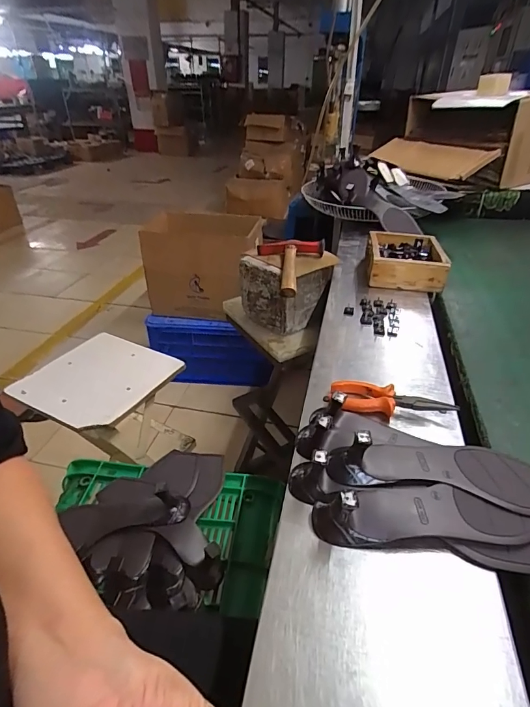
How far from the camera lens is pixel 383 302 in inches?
29.89

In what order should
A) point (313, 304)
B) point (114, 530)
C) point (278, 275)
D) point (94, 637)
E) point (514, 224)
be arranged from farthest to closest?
point (514, 224) > point (313, 304) > point (278, 275) > point (114, 530) > point (94, 637)

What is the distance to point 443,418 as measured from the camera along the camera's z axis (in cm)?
52.0

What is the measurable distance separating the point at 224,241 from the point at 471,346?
108.9 cm

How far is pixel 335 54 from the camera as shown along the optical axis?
1578 millimetres

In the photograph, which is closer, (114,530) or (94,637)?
(94,637)

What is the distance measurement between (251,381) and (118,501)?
3.950 ft

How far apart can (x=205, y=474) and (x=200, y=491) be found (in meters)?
0.04

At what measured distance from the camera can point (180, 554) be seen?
567 millimetres

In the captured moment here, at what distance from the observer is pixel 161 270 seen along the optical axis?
5.363 ft

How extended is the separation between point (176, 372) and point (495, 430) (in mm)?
694

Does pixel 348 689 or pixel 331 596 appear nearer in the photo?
pixel 348 689

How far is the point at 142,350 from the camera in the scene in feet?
3.42

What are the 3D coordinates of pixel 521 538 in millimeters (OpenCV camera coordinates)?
(239, 172, 371)

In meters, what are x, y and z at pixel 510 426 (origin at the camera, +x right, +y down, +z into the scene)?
(0.336, 0.099, 0.544)

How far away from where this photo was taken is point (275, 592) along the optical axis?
0.34 metres

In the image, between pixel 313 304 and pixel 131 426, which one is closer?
pixel 313 304

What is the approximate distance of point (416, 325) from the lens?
711 mm

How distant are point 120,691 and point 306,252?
80.7cm

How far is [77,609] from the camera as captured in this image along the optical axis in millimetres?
242

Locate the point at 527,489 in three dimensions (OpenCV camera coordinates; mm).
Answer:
(271, 140, 411)

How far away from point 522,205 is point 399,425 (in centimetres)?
134.9

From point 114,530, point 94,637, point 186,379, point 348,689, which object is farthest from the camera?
point 186,379
